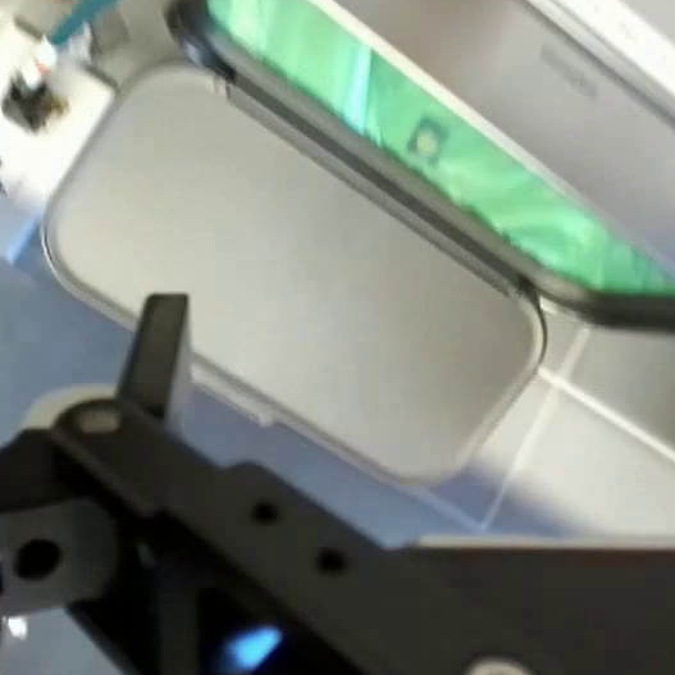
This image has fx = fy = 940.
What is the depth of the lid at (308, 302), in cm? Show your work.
Real span ~ 30.7 cm
Edge pixels: (87, 146), (491, 431)
Span in pixels = sqrt((491 - 87)**2 + (431 - 146)**2) = 494 px
Distance from the camera = focal length * real span / span in pixels = 940 * 30.7 / 494 = 58.4 cm
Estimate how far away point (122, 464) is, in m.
0.107
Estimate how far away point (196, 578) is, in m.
0.092
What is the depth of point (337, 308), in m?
0.576
